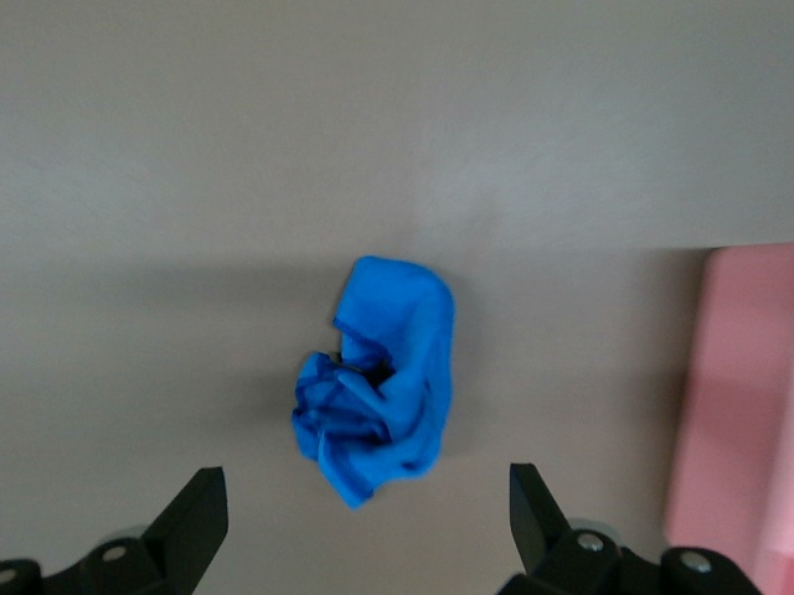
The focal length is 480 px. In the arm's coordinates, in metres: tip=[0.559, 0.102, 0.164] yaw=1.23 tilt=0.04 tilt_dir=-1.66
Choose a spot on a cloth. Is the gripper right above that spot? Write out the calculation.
Cloth: pixel (370, 412)
Where the gripper would land: (388, 370)
Error right in the picture ≈ -0.011 m
Error up in the picture ≈ -0.025 m
Picture right, in the arm's axes = (cos(yaw), sin(yaw)) = (cos(1.23), sin(1.23)) = (0.334, 0.942)
Picture up, in the arm's axes = (-sin(yaw), cos(yaw)) = (-0.942, 0.334)
Move = error right × picture right + error up × picture up = -0.011 × (0.334, 0.942) + (-0.025) × (-0.942, 0.334) = (0.020, -0.019) m
Target = tip + move = (0.559, 0.102) + (0.020, -0.019) = (0.579, 0.083) m
Length of the move = √(0.020² + (-0.019)²) = 0.028 m
Lined up (within 0.02 m)? 0.028 ≥ 0.02, so no
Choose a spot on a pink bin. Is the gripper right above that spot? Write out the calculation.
Pink bin: pixel (732, 486)
Where the gripper would land: (388, 370)
Error right in the picture ≈ 0.200 m
Error up in the picture ≈ -0.065 m
Picture right, in the arm's axes = (cos(yaw), sin(yaw)) = (cos(1.23), sin(1.23)) = (0.334, 0.942)
Picture up, in the arm's axes = (-sin(yaw), cos(yaw)) = (-0.942, 0.334)
Move = error right × picture right + error up × picture up = 0.200 × (0.334, 0.942) + (-0.065) × (-0.942, 0.334) = (0.128, 0.167) m
Target = tip + move = (0.559, 0.102) + (0.128, 0.167) = (0.687, 0.269) m
Length of the move = √(0.128² + 0.167²) = 0.210 m
Lined up (within 0.02 m)? 0.210 ≥ 0.02, so no
